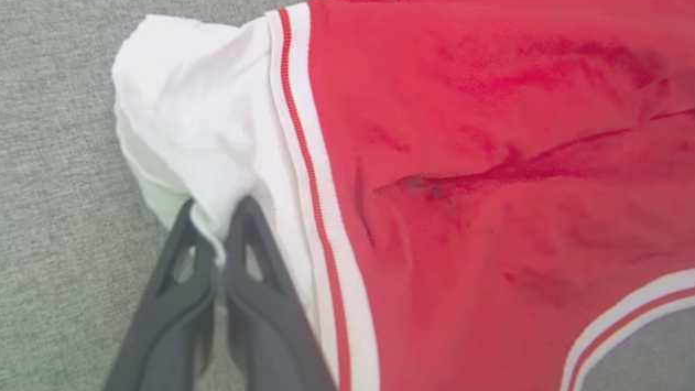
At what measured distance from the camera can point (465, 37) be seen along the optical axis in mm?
219

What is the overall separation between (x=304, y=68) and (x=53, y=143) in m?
0.09

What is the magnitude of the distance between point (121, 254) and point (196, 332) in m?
0.10

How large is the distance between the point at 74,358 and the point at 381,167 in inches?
4.65

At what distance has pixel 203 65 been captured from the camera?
0.534 feet

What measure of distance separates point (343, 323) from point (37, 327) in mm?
91

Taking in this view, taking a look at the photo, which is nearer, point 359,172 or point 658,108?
point 359,172

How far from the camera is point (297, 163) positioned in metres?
0.18

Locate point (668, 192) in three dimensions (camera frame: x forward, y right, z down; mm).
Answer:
(253, 133, -2)

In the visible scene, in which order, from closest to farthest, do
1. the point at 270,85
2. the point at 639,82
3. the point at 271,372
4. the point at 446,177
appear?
the point at 271,372 → the point at 270,85 → the point at 446,177 → the point at 639,82

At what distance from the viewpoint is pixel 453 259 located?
20.2 centimetres

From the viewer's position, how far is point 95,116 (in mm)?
166

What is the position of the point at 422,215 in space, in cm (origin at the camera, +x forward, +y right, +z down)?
(20.4, 2.6, 0.7)

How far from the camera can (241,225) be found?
9.4 centimetres

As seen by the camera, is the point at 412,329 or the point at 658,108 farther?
the point at 658,108

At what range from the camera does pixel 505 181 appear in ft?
0.73

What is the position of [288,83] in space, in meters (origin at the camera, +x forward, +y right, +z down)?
(0.187, -0.020, -0.039)

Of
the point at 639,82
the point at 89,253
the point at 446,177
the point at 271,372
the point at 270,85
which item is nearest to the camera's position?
the point at 271,372

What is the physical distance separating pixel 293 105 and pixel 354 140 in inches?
1.01

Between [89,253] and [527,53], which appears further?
[527,53]

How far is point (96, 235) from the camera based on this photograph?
157mm

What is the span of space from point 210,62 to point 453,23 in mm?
100

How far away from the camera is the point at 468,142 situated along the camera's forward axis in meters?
0.21
